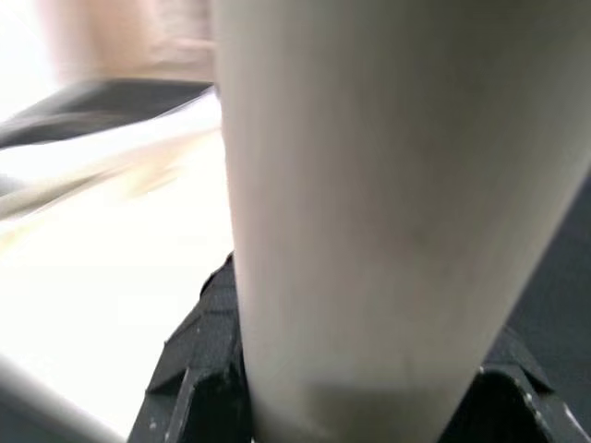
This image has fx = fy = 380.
please estimate depth for the surface at column 538, row 28
[meters] Leave out the unit. 0.036
Quick one: depth of the surface at column 296, row 147 (meters)? Leave out the unit. 0.046
What is the distance between the camera and the surface at column 486, row 189 (meters)? Leave out the unit. 0.044
